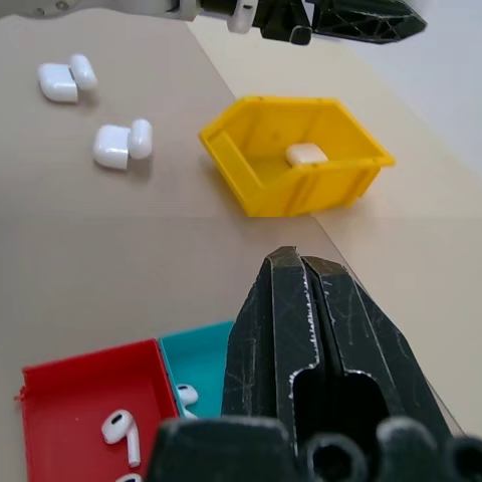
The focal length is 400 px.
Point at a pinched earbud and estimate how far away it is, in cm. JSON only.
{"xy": [118, 426], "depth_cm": 22.1}
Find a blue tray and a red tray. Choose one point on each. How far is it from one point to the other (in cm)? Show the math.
Blue tray: pixel (194, 353), depth: about 27.3 cm
Red tray: pixel (69, 396), depth: about 23.3 cm
Gap in the image plane: about 6.8 cm
Depth gap = 27.3 - 23.3 = 4.0 cm
Distance = sqrt(gap in the image plane^2 + depth gap^2) = sqrt(6.8^2 + 4.0^2) = 7.9 cm
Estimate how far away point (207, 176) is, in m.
0.412
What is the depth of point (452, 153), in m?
0.684
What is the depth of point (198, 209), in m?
0.377
